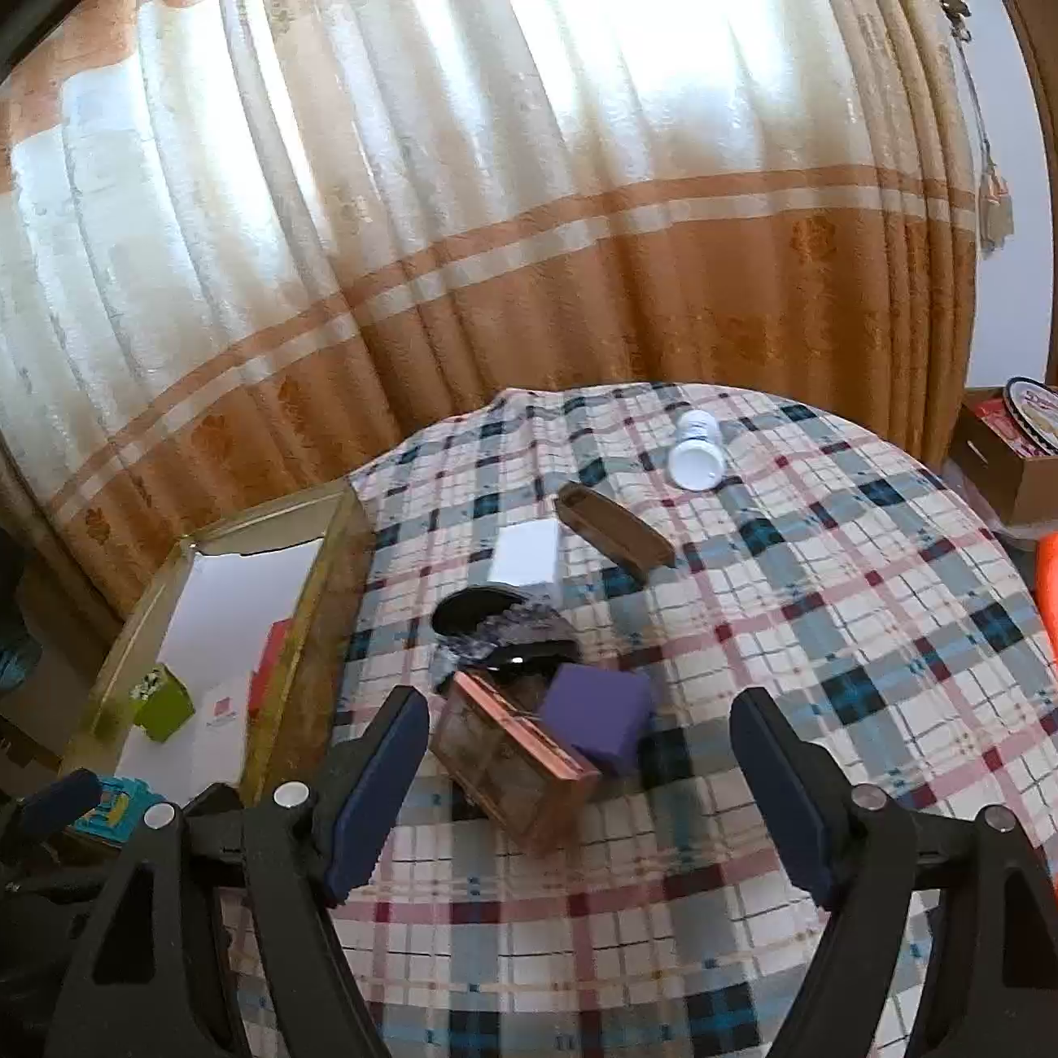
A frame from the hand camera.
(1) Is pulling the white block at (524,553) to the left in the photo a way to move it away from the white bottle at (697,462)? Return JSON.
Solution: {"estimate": "yes"}
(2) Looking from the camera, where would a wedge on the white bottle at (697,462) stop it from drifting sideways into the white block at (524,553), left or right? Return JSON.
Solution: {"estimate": "left"}
